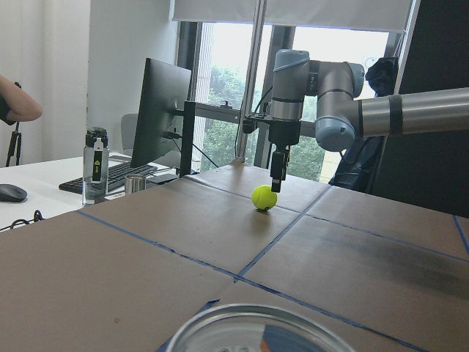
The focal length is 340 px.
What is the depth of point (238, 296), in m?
0.517
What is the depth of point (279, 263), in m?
0.638
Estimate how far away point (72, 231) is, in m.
0.645
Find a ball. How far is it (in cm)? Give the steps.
Pixel: (264, 198)
Edges: (251, 197), (276, 197)
Size in the image = 276 - 251 = 25 px
Physical size ~ 6.5 cm
Distance from the camera = focal length * physical size / size in the image = 340 * 6.5 / 25 = 88.4 cm
